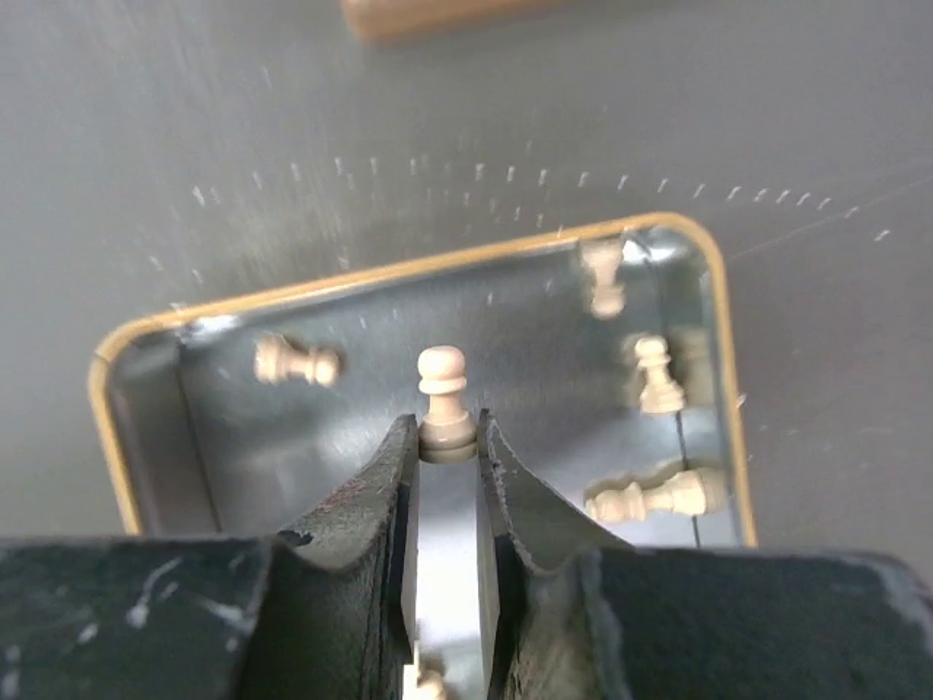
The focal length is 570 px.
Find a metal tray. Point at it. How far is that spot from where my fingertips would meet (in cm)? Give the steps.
Where the fingertips would meet: pixel (452, 432), depth: about 14.9 cm
Metal tray: pixel (215, 451), depth: about 21.3 cm
Forward = object depth - fingertip depth = 21.3 - 14.9 = 6.4 cm
Right of the fingertips: about -9.1 cm
Down from the fingertips: about 1.6 cm
Distance = sqrt(forward^2 + right^2 + down^2) = sqrt(6.4^2 + (-9.1)^2 + 1.6^2) = 11.2 cm
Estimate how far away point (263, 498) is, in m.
0.217
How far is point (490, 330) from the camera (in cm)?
21.4
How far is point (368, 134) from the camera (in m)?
0.207
